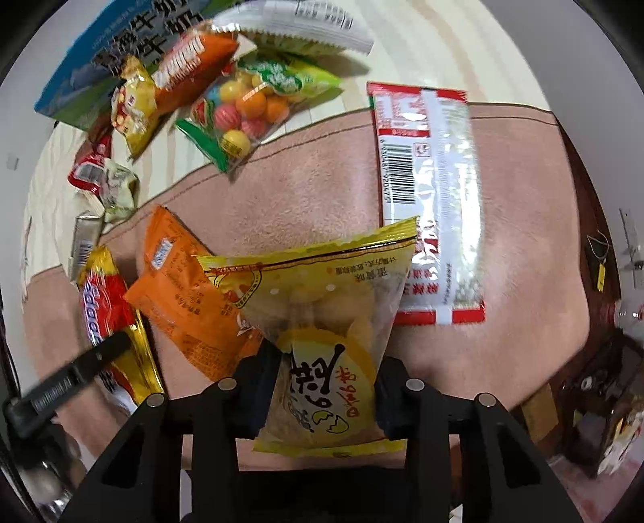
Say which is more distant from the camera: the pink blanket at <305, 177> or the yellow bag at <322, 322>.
The pink blanket.

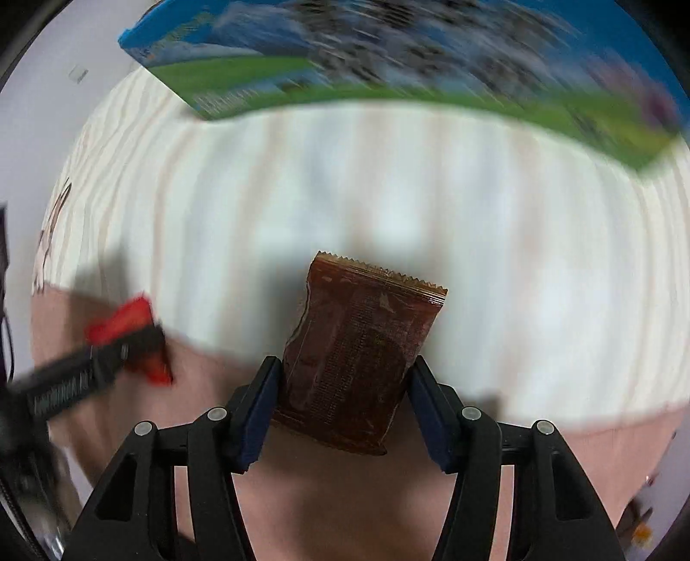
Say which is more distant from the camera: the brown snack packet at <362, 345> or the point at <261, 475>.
The point at <261, 475>.

